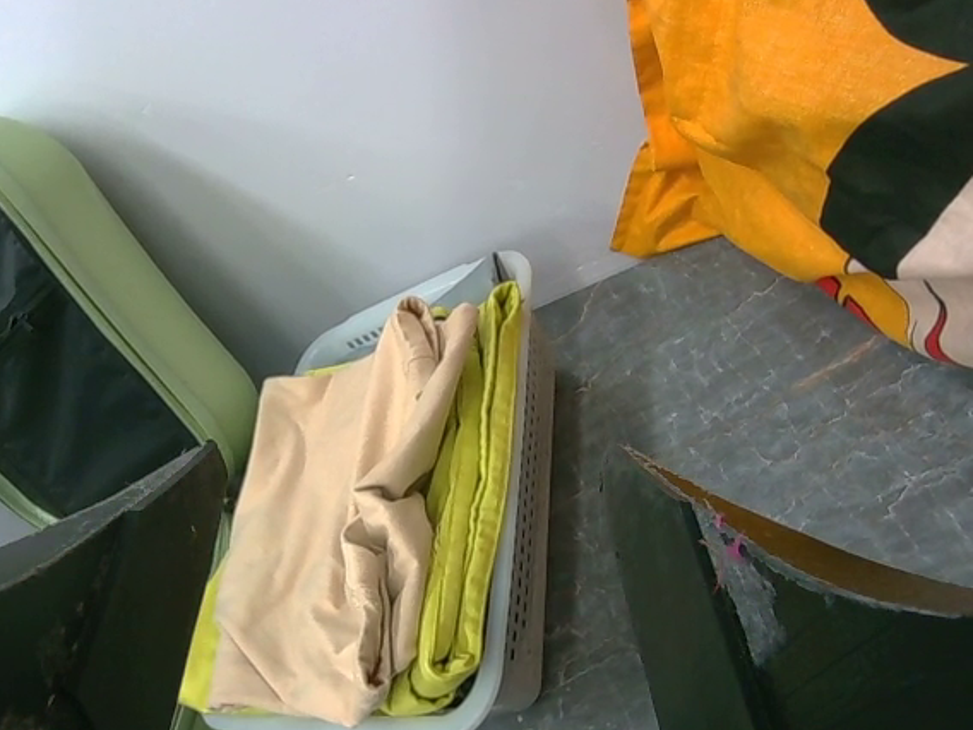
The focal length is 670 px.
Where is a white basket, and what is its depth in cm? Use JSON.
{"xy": [521, 616], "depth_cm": 40.0}
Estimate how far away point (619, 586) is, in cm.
42.8
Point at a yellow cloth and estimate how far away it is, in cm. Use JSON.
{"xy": [807, 81], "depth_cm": 28.1}
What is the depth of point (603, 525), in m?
0.459
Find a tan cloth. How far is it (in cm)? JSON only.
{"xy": [324, 513], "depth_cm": 45.4}
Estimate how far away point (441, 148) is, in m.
0.541
